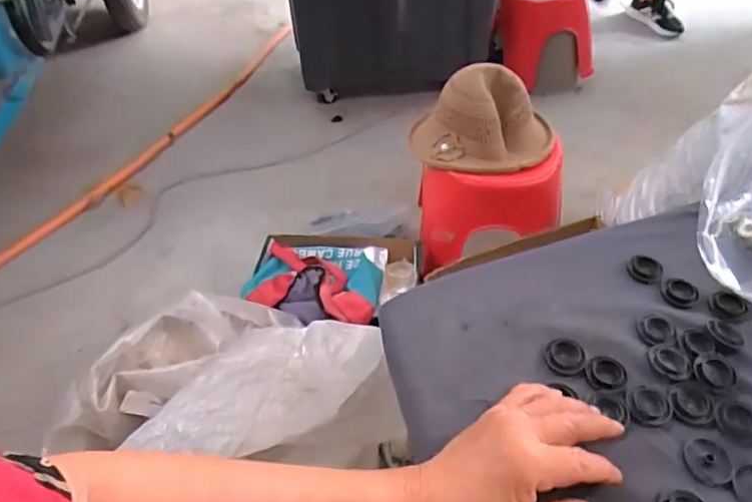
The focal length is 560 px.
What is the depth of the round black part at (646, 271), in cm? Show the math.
Edge pixels: (626, 270), (662, 270)
Actual span ≈ 3.5 cm
Apparent span = 662 - 626 = 36 px
Distance = focal length * actual span / apparent span = 560 * 3.5 / 36 = 54.4 cm
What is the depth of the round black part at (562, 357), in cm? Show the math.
Edge pixels: (543, 357), (586, 357)
Actual span ≈ 3.5 cm
Apparent span = 586 - 543 = 43 px
Distance = focal length * actual span / apparent span = 560 * 3.5 / 43 = 45.6 cm
